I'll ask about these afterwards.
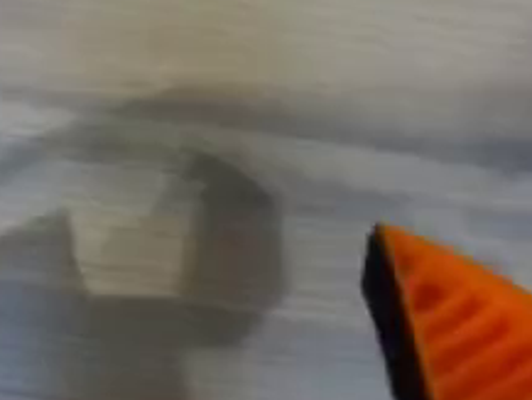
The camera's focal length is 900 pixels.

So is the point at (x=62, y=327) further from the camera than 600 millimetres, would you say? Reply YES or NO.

NO

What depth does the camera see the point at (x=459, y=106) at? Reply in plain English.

Depth: 296 millimetres.

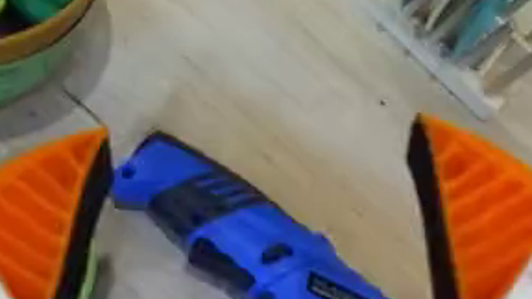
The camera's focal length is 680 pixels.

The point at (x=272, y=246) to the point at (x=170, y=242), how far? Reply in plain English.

About 59 millimetres.

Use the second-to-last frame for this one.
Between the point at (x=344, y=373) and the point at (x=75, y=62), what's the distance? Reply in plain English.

It's about 132 millimetres.

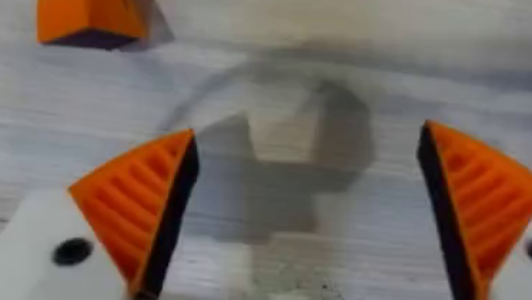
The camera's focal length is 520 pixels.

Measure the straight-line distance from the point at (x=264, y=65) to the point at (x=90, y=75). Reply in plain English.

It comes to 93 millimetres.

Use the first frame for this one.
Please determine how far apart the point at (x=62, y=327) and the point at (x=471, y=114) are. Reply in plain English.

About 147 millimetres apart.

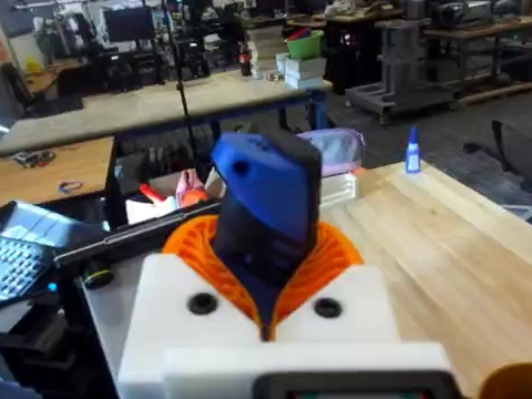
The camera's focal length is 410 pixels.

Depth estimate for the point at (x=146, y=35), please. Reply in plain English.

It's roughly 3667 millimetres from the lens.

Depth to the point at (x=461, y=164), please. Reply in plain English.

Maybe 2970 millimetres.

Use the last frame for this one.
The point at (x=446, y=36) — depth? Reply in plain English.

3818 millimetres.

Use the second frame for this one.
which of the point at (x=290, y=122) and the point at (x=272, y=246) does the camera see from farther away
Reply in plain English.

The point at (x=290, y=122) is deeper.

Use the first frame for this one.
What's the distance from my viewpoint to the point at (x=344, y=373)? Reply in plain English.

It's roughly 297 millimetres from the lens.

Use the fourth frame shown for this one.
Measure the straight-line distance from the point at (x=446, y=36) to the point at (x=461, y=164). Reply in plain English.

The distance is about 1554 millimetres.

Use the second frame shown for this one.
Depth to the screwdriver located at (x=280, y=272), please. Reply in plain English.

337 millimetres from the camera.

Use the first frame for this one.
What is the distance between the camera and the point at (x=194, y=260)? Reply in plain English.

Somewhere near 286 millimetres.

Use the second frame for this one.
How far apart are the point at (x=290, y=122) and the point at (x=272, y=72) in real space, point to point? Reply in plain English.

Just about 35 millimetres.

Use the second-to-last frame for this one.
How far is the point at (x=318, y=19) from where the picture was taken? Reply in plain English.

I'd estimate 275 millimetres.

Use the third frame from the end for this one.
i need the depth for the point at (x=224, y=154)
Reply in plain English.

Looks like 393 millimetres.

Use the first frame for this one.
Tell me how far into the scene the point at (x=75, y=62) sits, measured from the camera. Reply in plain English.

I'd say 276 millimetres.

